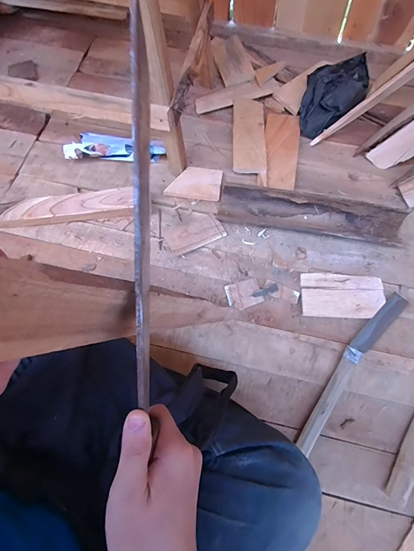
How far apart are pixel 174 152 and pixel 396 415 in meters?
0.730

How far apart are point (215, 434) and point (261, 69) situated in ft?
3.135

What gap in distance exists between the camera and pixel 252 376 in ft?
1.968

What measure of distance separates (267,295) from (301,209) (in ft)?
0.764

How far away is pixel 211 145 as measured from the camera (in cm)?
82.1

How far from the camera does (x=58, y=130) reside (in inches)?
33.30

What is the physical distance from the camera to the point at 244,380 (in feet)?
1.959

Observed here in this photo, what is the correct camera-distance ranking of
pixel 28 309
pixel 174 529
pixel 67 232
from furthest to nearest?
pixel 67 232, pixel 174 529, pixel 28 309

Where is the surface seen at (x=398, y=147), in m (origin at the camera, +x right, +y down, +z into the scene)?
(0.484, -0.325, 0.750)

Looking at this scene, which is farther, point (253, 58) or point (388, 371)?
point (253, 58)

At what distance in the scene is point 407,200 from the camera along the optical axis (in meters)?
0.751

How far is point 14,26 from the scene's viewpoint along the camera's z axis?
3.159 ft

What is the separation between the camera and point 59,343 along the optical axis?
0.194 m

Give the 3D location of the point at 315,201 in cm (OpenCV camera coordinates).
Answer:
(25.4, -17.4, 69.3)

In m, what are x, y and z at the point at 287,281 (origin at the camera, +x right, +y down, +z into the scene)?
(0.182, 0.013, 0.671)

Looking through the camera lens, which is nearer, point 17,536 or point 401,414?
point 17,536

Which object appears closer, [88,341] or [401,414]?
[88,341]

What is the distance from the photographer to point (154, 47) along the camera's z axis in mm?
507

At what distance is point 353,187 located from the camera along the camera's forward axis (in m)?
0.782

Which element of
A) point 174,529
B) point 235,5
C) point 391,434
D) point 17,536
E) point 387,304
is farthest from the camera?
point 235,5

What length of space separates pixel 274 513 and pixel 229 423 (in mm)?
108

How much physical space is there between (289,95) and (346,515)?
0.991 meters

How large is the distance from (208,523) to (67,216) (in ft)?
2.153
